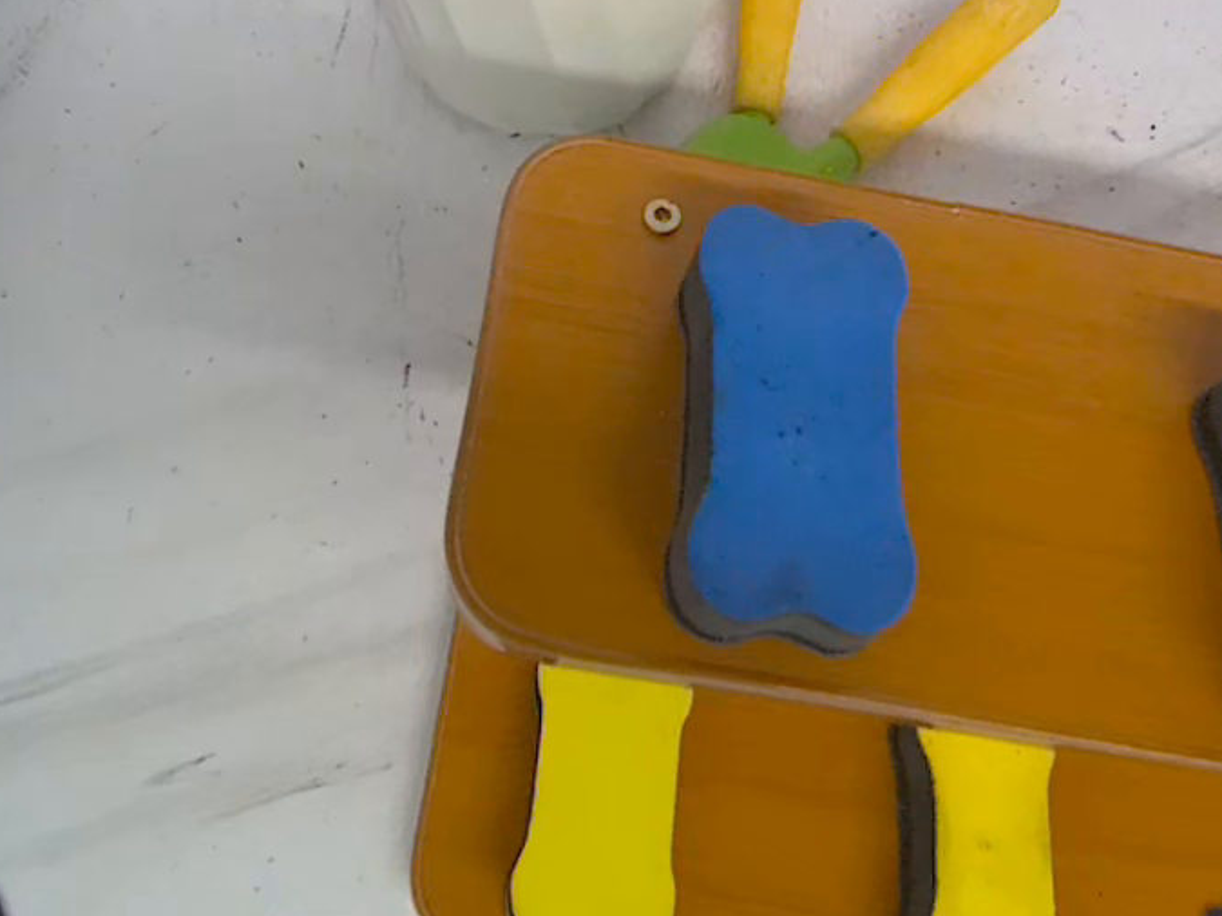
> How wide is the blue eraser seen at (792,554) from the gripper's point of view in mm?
35 mm.
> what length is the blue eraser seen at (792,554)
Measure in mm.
68 mm.
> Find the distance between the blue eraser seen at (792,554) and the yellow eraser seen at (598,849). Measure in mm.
138 mm.
